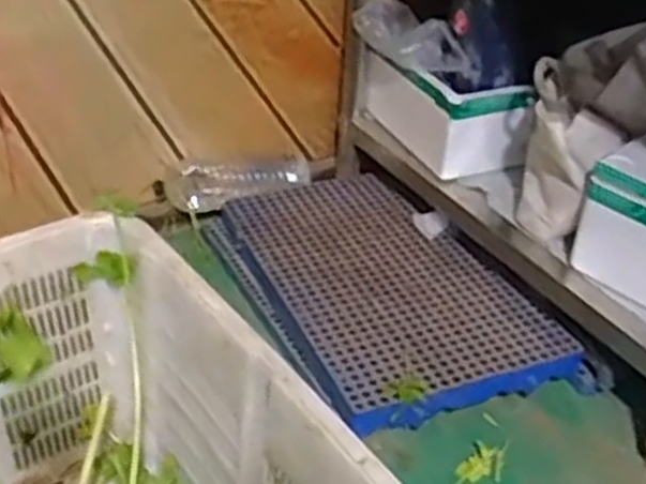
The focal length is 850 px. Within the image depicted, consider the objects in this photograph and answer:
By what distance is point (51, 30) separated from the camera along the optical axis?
5.122 ft

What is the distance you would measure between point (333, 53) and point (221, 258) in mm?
485

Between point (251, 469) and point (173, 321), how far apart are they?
0.657 ft

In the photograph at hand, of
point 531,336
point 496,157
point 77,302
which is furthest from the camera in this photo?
point 496,157

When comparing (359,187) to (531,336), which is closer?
(531,336)

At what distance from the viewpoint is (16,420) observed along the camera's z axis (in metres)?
1.108

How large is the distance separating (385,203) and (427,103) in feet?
0.850

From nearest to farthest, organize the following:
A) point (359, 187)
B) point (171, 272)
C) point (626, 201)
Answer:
point (171, 272), point (626, 201), point (359, 187)

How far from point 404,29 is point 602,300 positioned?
0.612 meters

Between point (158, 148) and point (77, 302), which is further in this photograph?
point (158, 148)

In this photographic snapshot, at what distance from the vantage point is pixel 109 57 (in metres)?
1.572

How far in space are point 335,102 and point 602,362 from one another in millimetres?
765

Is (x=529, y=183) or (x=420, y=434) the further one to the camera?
(x=529, y=183)

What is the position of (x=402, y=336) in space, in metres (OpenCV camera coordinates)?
(0.128, 0.153, 1.374)

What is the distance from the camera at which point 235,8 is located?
5.254ft

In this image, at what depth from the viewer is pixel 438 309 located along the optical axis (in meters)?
1.440

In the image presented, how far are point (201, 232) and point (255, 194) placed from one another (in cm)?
13.1

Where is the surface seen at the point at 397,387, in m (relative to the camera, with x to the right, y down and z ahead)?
(0.110, 0.213, 1.252)

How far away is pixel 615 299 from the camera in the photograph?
1.299m

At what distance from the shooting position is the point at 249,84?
170.2 cm

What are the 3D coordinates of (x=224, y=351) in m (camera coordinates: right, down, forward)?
(-0.106, 0.118, 0.919)

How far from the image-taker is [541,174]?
1.379 m

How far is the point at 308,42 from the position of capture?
5.565 ft
